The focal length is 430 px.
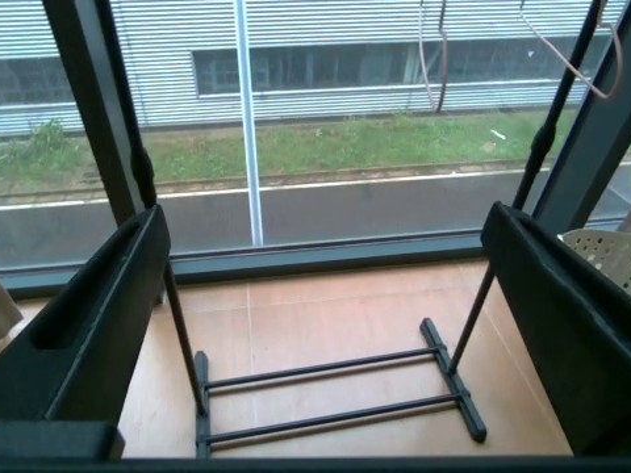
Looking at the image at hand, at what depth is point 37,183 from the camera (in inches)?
50.88

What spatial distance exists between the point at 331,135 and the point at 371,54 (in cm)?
26.8

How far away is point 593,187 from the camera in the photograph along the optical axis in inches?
56.74

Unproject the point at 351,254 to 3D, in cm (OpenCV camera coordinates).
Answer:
(13.5, 6.6, 161.7)

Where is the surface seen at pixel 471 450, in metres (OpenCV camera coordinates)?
(0.409, 0.562, 1.138)

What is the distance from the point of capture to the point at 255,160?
138.1 cm

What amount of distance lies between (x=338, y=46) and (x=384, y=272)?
2.677 feet

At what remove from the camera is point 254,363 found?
4.278ft

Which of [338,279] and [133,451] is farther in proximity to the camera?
[338,279]

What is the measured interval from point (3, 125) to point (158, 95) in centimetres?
44.8

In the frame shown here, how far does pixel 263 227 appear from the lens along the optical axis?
1.57 metres

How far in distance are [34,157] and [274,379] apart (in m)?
0.97

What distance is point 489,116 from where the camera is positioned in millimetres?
1403

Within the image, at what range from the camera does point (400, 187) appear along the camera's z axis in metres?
1.55

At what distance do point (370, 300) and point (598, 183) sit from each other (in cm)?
83.6

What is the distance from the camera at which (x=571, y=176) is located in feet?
5.02

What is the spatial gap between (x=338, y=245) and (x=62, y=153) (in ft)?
3.20

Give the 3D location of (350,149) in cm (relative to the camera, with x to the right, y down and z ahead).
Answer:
(11.3, -28.4, 140.0)

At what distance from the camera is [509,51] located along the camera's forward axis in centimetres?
127.5
